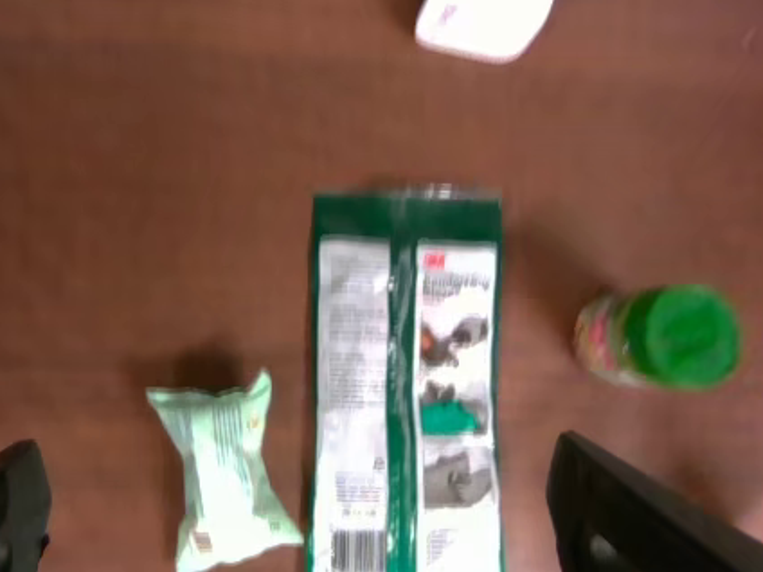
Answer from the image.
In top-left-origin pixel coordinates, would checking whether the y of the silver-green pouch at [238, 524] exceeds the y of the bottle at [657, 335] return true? Yes.
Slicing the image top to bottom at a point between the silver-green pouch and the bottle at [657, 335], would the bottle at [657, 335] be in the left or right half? Right.
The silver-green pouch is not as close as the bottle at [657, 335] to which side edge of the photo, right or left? Right.
